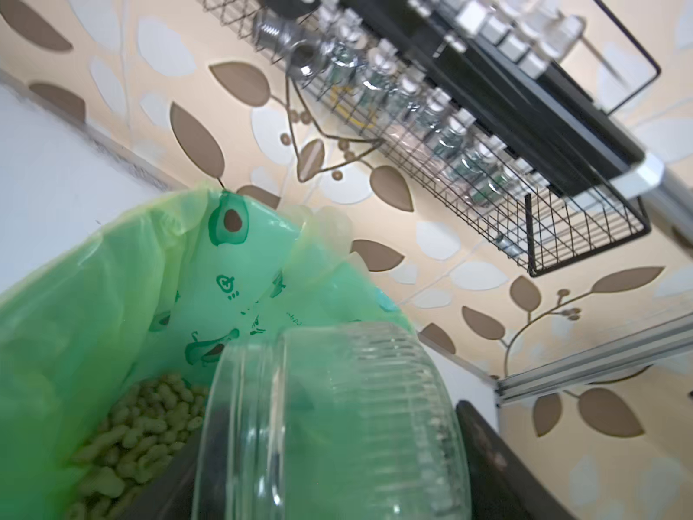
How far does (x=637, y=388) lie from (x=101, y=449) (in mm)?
687

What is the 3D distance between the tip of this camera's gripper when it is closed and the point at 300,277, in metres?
0.157

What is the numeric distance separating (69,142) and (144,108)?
14.1cm

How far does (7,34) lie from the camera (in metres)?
0.412

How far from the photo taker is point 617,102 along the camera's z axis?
319mm

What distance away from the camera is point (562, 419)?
519mm

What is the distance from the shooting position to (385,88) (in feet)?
0.722

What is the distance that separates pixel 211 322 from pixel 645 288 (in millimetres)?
610

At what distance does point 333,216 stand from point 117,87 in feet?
1.206

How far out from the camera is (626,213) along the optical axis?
20.3cm

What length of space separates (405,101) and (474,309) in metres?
0.437

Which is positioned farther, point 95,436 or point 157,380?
point 157,380

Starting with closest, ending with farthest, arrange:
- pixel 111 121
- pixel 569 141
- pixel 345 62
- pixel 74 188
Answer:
pixel 569 141 < pixel 345 62 < pixel 74 188 < pixel 111 121

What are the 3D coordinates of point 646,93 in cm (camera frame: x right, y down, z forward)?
(31.7, -16.4, 31.2)

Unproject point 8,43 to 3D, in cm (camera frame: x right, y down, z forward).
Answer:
(-50.9, -30.3, 41.9)

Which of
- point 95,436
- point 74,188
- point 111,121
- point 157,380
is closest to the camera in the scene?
point 95,436

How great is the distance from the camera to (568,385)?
0.540 meters

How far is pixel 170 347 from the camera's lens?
1.022 ft

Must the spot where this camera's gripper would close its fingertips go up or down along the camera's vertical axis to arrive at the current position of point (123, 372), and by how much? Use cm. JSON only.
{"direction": "down", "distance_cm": 4.0}

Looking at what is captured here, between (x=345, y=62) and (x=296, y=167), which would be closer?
(x=345, y=62)

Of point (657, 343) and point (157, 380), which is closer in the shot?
point (157, 380)

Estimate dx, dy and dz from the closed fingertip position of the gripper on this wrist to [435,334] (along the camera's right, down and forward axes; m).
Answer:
(0.188, 0.096, 0.525)

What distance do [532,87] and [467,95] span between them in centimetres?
3.7

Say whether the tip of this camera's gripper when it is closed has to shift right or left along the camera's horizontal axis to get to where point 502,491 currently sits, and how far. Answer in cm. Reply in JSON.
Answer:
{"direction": "right", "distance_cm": 3.5}

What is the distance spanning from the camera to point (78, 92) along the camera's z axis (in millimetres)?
439

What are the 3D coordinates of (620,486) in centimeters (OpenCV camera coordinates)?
(37.9, 29.4, 41.9)

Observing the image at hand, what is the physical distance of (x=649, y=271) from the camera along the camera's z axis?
0.434 m
